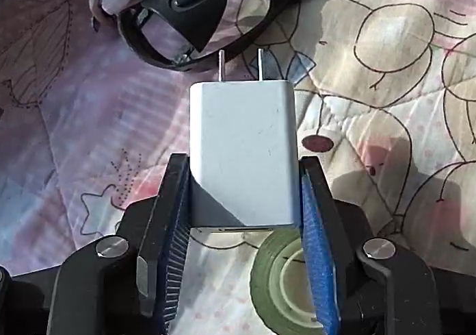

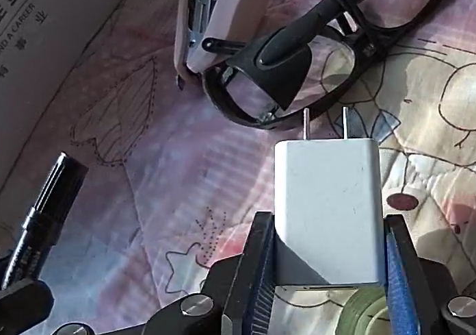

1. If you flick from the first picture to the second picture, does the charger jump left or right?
right
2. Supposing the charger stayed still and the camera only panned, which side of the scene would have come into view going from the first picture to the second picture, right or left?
left
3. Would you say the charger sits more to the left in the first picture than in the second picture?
yes
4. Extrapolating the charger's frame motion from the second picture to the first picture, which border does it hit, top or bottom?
top
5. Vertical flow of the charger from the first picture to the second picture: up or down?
down
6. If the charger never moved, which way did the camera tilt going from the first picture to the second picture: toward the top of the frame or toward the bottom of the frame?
toward the top of the frame
